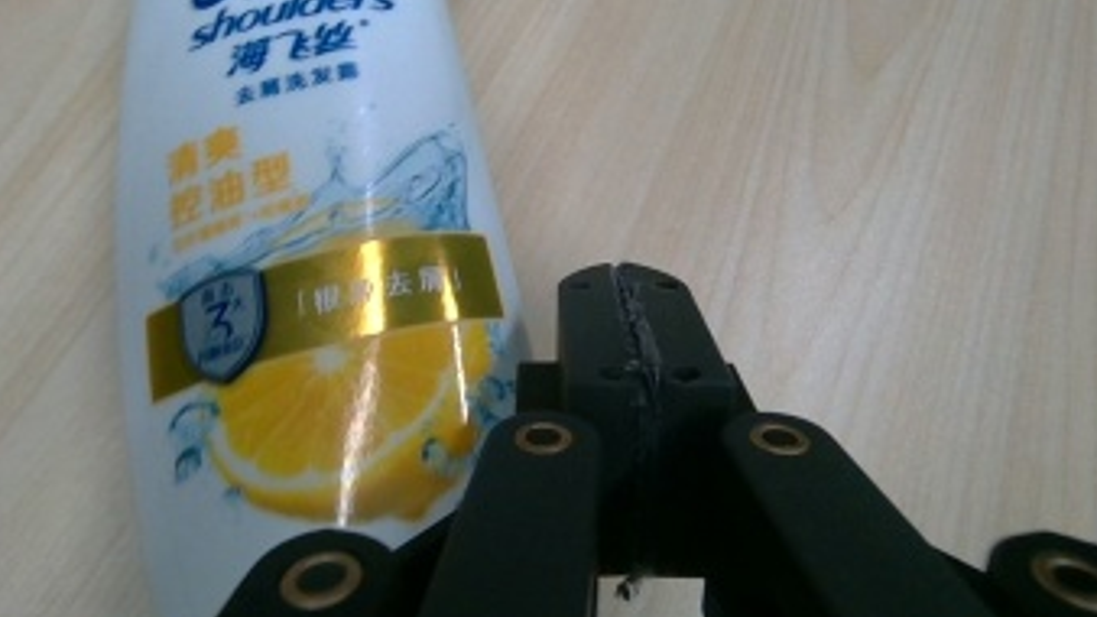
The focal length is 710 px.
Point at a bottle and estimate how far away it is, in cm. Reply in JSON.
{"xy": [322, 336], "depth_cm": 9.7}
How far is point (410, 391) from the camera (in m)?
0.097
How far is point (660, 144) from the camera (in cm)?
15.6
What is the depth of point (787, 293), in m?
0.147
